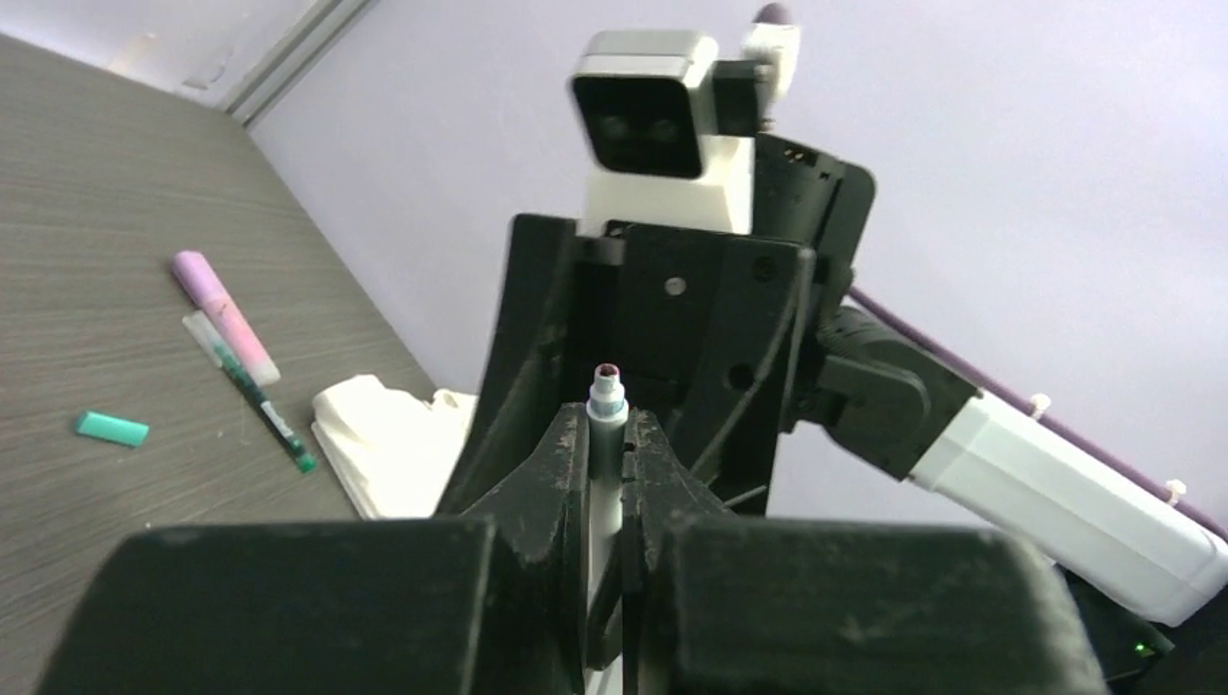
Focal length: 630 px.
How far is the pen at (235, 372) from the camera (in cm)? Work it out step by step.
Physical span ≈ 14.2 cm
Edges: (190, 314), (312, 469)
Apparent span = √((312 − 190)² + (469 − 314)²) = 197 px
Distance from the camera = focal length × physical span ÷ apparent span = 630 × 14.2 ÷ 197 = 45.4 cm
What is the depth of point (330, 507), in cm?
44.7
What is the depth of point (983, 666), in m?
0.030
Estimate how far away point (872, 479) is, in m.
0.659
